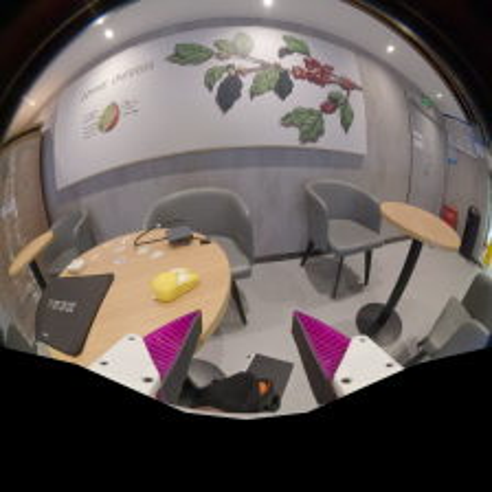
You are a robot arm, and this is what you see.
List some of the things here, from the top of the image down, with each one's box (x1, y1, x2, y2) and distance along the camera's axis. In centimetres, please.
gray armchair: [301, 180, 384, 297]; 156.6 cm
gray armchair: [143, 187, 255, 325]; 127.7 cm
yellow plastic bag: [152, 268, 200, 303]; 32.3 cm

